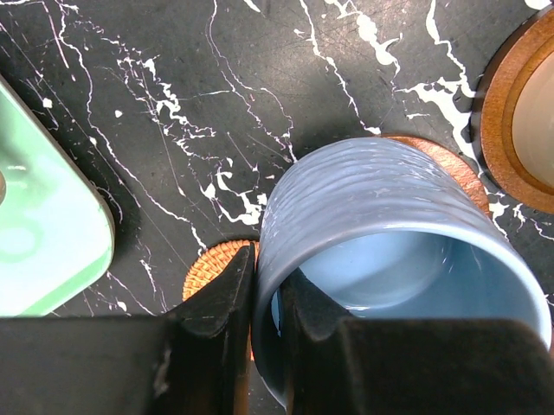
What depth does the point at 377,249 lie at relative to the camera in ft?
0.523

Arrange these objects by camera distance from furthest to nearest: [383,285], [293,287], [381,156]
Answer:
1. [383,285]
2. [381,156]
3. [293,287]

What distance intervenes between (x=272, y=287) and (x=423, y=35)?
15.2 centimetres

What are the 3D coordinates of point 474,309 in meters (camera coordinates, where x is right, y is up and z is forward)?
(0.077, -0.038, 0.127)

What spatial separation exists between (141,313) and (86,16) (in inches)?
8.06

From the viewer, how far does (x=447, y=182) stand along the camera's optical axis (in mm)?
121

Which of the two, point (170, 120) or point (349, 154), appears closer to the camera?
point (349, 154)

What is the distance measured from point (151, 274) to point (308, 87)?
170 mm

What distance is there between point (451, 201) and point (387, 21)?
0.114 m

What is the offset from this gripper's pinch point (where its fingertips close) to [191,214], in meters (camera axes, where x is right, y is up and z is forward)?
(-0.051, 0.015, 0.077)

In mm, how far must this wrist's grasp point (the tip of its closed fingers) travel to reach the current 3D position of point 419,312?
73

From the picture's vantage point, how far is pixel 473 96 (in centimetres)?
17.5

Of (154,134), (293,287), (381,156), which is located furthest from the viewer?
(154,134)

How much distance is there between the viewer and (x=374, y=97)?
0.600 feet

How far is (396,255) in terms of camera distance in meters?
0.158

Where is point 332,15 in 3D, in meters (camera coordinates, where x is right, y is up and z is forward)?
(0.032, 0.100, 0.172)

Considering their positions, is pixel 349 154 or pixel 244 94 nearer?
pixel 349 154

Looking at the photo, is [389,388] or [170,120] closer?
[389,388]

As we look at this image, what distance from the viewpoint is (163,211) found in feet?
0.750

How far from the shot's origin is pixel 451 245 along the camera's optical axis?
14.6 cm

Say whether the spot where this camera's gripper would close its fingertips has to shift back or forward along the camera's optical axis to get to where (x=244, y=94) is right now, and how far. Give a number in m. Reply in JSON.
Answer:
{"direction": "forward", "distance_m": 0.044}

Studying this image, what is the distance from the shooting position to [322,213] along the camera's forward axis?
10.6 cm

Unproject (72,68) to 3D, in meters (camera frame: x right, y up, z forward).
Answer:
(-0.120, 0.086, 0.203)

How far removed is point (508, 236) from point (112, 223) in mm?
248

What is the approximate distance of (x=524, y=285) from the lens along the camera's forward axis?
0.094m

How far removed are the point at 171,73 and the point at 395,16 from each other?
0.406ft

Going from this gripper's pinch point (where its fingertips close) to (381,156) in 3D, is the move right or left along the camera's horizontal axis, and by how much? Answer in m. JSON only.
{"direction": "right", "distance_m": 0.044}
